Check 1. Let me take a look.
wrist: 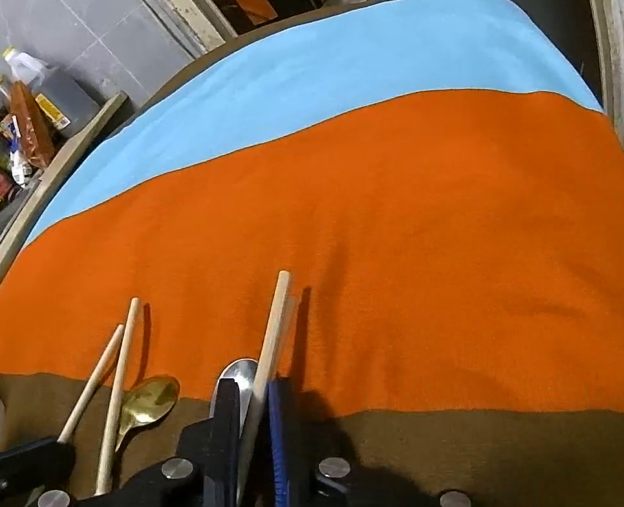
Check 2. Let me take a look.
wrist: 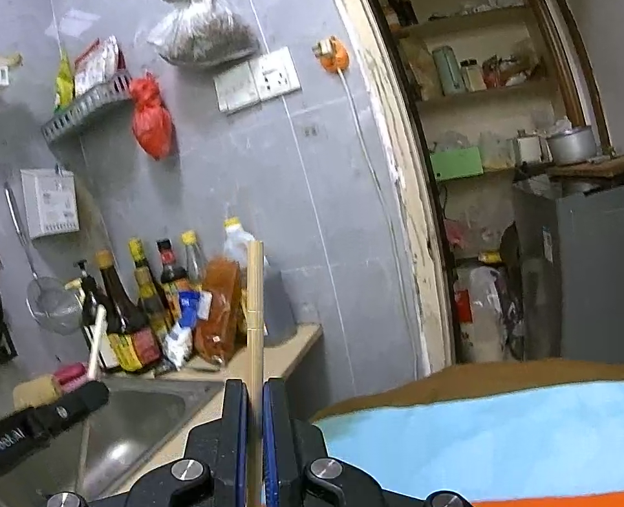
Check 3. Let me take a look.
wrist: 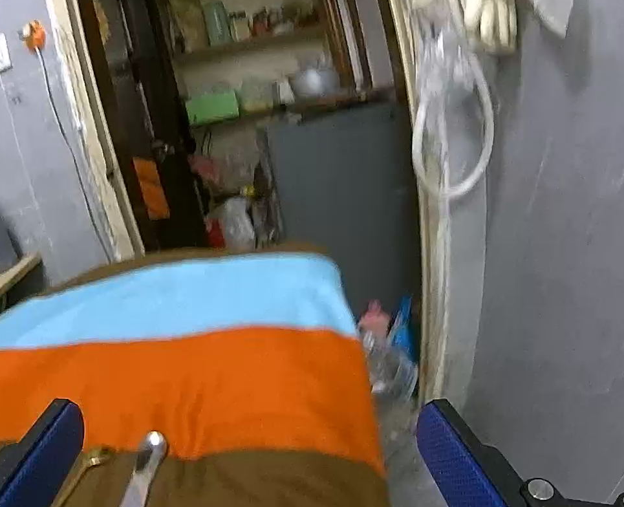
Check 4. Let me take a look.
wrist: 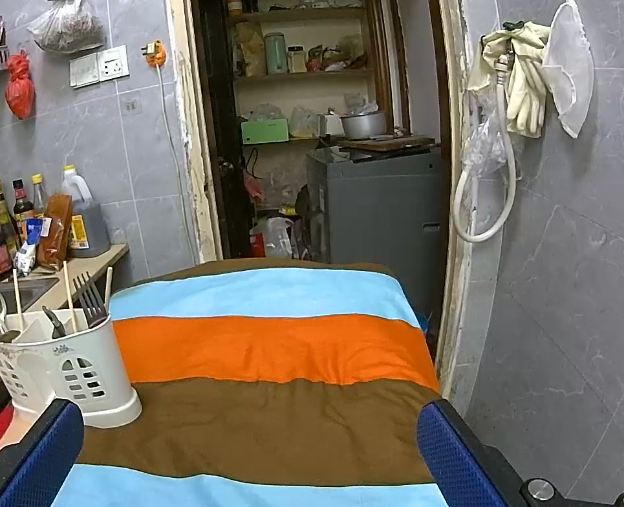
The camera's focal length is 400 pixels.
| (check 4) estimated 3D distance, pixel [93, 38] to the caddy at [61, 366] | 86 centimetres. |
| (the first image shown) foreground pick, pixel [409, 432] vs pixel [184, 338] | Pixel [409, 432]. |
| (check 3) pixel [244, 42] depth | 180 centimetres. |
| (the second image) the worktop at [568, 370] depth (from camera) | 40 centimetres. |
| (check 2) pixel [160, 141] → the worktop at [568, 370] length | 81 centimetres. |
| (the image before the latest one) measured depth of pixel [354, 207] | 124 centimetres. |
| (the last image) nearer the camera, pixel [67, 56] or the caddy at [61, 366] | The caddy at [61, 366]. |
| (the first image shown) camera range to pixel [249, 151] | 23 centimetres. |
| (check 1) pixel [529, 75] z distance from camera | 18 centimetres. |
